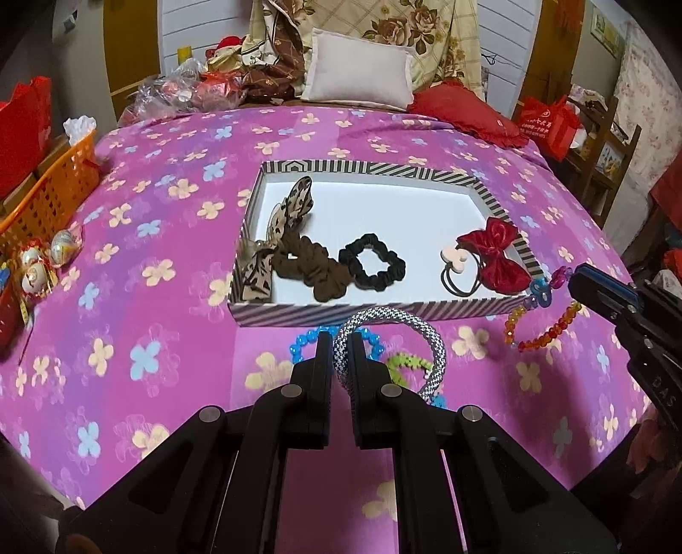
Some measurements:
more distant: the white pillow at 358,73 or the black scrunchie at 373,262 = white pillow
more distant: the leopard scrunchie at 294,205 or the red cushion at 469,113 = red cushion
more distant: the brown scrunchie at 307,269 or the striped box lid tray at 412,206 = striped box lid tray
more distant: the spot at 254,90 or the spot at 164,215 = spot at 254,90
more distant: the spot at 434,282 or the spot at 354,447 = spot at 434,282
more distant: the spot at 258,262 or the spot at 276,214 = spot at 276,214
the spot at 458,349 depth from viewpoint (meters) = 0.22
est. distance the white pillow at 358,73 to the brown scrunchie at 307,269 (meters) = 0.90
